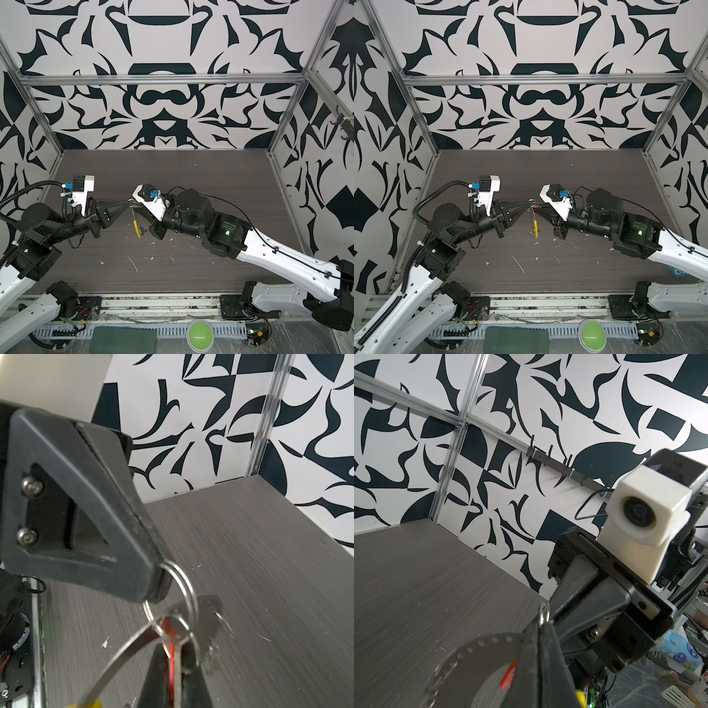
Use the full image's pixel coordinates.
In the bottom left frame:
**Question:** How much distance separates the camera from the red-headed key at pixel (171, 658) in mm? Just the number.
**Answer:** 82

